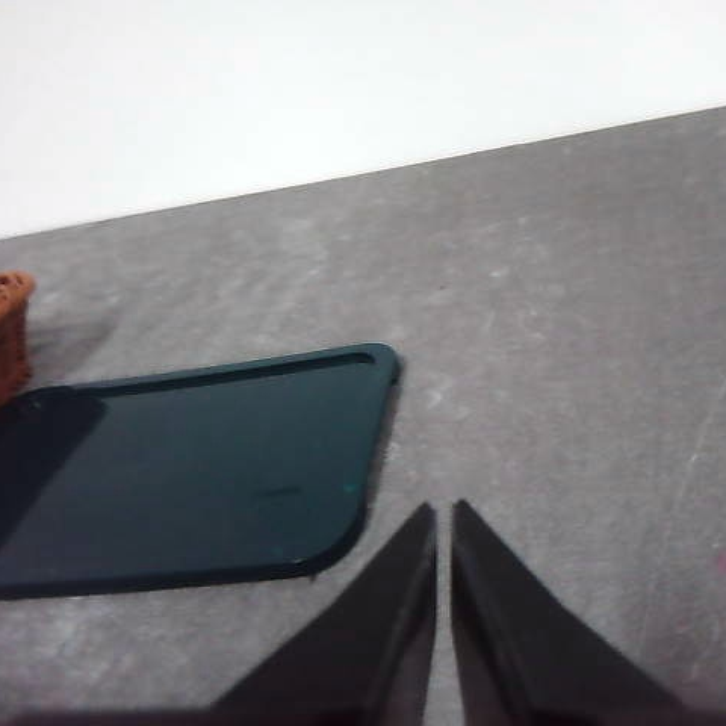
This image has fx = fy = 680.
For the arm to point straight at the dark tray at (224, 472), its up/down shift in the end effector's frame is 10.2 cm down.
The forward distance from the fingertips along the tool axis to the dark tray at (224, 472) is 19.2 cm.
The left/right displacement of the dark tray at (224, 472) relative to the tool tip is 10.7 cm left.
